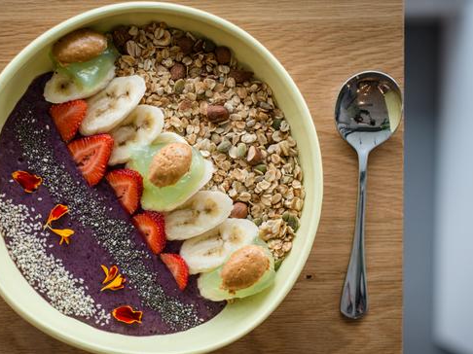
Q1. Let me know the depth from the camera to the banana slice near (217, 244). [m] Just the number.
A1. 0.632

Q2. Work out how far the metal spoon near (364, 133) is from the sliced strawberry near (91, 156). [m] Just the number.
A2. 0.183

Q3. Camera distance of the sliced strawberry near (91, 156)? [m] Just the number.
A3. 0.627

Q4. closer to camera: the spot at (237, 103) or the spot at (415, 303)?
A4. spot at (237, 103)

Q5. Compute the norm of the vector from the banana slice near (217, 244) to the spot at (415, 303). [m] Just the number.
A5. 0.206

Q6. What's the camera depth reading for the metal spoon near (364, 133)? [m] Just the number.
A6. 0.637

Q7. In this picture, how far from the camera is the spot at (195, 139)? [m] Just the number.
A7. 0.630

